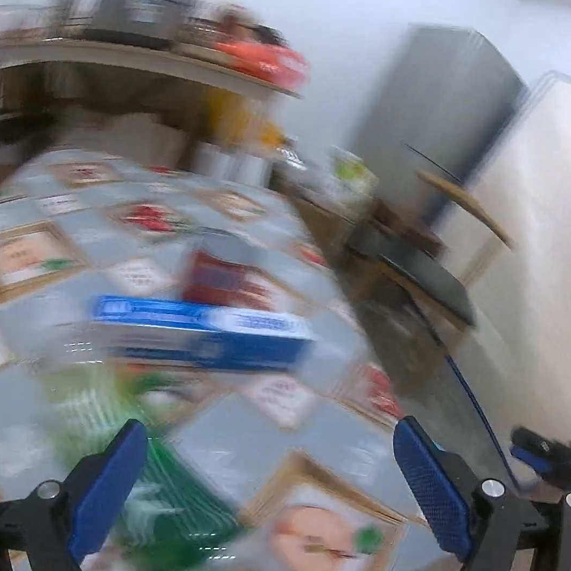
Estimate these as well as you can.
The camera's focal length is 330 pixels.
(1) What's the camera depth reading for the green packet? Reply in plain English.
Solution: Somewhere near 0.194 m.
(2) How wide must the gripper open to fit around the blue carton? Reply in plain English.
Solution: The blue carton: about 0.056 m.
(3) How far is the blue carton from me, looking through this camera? Reply in plain English.
Solution: It's 0.266 m away.
